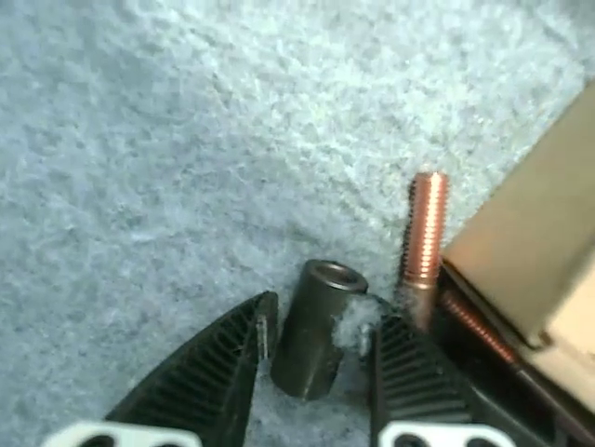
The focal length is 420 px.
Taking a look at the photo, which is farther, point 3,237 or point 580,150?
point 3,237

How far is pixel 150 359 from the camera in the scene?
0.418 feet

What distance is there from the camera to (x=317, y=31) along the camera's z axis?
105 mm

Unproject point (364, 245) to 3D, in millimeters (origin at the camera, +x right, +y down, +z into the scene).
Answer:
(16, 6, 118)

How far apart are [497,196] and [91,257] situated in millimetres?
112

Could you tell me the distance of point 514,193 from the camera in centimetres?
10.2

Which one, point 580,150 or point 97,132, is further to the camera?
point 97,132

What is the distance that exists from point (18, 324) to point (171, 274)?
0.162ft

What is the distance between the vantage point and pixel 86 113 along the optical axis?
4.35 inches

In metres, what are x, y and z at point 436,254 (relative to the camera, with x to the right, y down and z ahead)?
(0.034, 0.008, 0.111)

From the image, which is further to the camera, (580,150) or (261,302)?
(261,302)

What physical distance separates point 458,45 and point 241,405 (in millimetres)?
101

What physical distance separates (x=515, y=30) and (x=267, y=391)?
121 millimetres

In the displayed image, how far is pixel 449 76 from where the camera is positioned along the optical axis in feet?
0.353

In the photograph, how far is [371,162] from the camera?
4.43 inches

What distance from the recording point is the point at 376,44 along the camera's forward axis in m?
0.106

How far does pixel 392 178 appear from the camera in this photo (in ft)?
0.373

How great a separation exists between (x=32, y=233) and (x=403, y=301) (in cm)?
10.5

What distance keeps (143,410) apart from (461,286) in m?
0.077

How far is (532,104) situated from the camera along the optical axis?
109 mm

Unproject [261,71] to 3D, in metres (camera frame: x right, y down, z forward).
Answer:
(-0.012, -0.039, 0.108)
